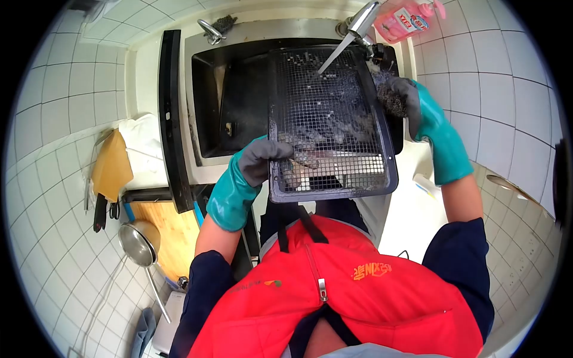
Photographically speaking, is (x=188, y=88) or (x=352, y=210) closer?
(x=188, y=88)

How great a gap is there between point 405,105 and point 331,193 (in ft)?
0.801

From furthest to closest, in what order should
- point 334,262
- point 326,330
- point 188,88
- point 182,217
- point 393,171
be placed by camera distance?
point 182,217 > point 188,88 > point 393,171 > point 334,262 > point 326,330

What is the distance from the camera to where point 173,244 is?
0.610 metres

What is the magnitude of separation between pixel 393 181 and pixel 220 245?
1.238 ft

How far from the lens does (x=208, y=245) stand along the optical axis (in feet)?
1.132

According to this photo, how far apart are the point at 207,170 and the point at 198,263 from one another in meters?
0.315

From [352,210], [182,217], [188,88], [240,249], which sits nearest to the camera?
[188,88]

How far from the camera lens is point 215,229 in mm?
355

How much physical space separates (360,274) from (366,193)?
0.166m

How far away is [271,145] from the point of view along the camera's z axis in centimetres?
35.4

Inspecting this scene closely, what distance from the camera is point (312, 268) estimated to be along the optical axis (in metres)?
0.246

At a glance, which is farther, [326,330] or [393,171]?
[393,171]

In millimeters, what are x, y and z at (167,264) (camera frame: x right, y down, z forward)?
(-552, 365, 654)

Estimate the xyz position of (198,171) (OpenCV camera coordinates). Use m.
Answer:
(-0.288, -0.044, 0.546)

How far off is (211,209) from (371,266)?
32.5cm

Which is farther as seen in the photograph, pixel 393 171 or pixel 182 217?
pixel 182 217

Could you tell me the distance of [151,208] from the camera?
1.738 ft

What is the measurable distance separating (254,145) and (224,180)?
0.374ft

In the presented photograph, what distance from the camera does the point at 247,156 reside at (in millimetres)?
361

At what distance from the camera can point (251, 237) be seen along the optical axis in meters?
1.178

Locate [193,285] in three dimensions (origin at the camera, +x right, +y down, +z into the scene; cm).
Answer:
(-16.6, 17.8, 25.8)

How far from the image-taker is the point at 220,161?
0.525 meters
